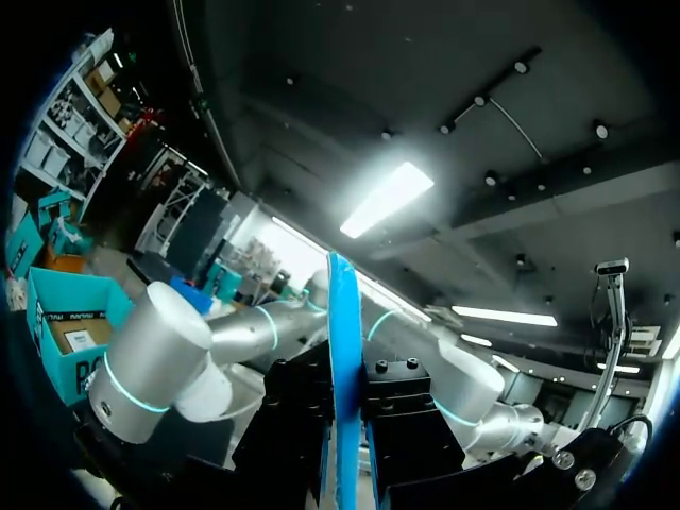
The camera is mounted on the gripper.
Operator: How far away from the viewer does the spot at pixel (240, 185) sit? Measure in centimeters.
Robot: 497.6cm
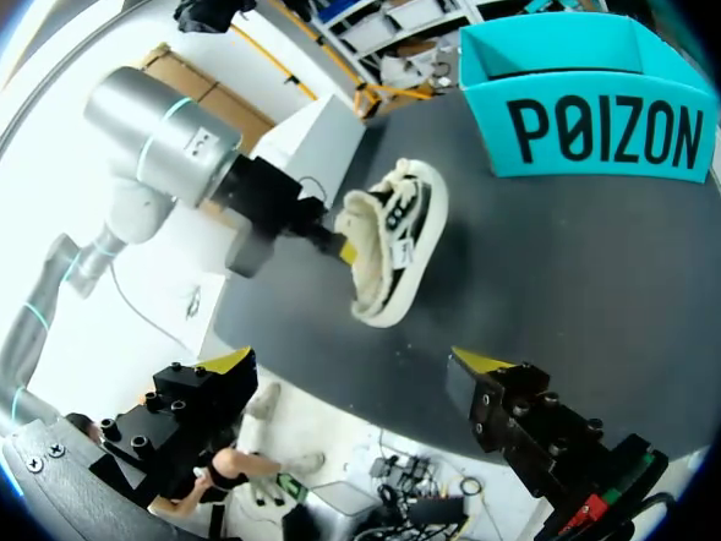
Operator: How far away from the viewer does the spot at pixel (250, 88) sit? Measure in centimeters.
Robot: 139.1cm
